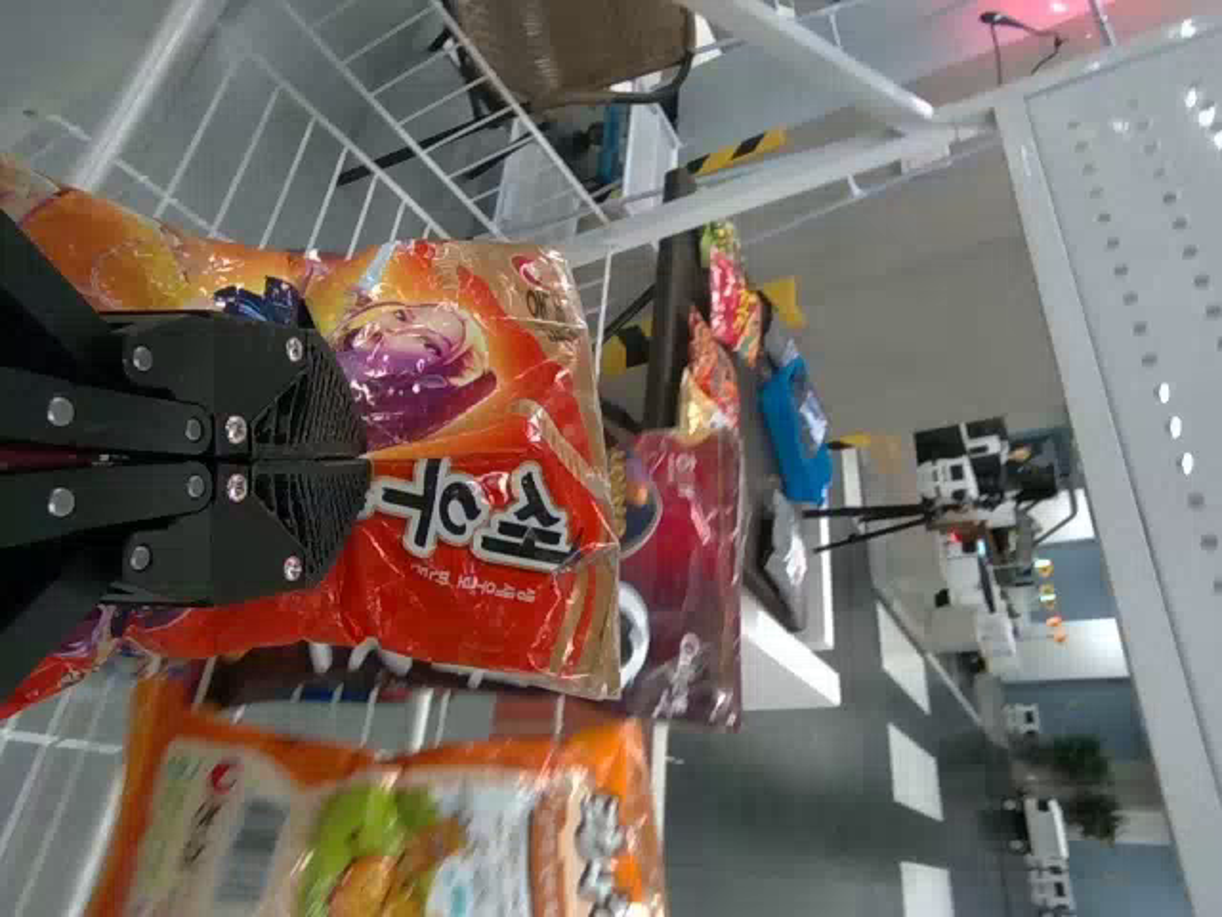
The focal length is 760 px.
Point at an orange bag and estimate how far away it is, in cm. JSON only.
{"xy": [243, 820], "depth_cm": 25.7}
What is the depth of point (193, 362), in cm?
11.6
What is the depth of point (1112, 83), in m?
0.373
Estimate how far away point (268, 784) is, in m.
0.268
